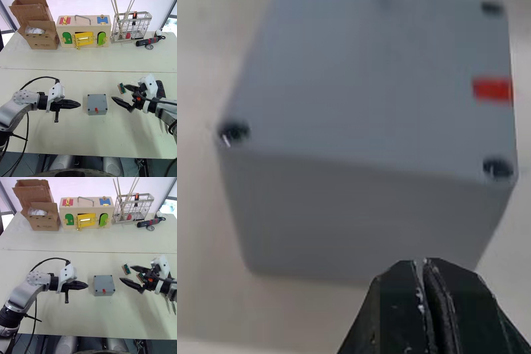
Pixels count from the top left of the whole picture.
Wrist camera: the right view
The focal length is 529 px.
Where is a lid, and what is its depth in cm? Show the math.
Position in the image: (383, 74)
Edge pixels: (246, 58), (511, 93)
Size in pixels = sqrt((511 - 246)^2 + (93 - 58)^2) = 267 px
Actual size: about 6.8 cm
Depth = focal length * actual size / size in pixels = 529 * 6.8 / 267 = 13.5 cm
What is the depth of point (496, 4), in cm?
16.0
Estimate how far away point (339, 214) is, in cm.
13.3
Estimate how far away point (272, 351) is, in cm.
14.9
